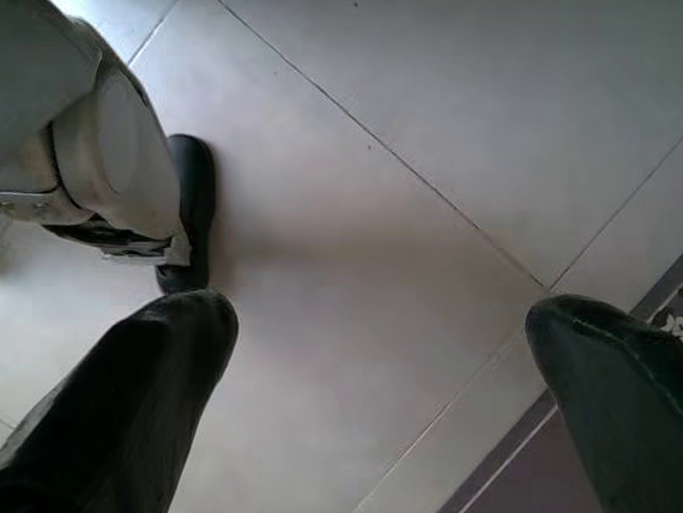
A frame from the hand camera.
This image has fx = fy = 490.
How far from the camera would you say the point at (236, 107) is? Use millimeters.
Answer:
566 millimetres
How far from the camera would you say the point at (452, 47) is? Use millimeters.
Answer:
564 millimetres
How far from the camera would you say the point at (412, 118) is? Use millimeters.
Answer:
577 millimetres
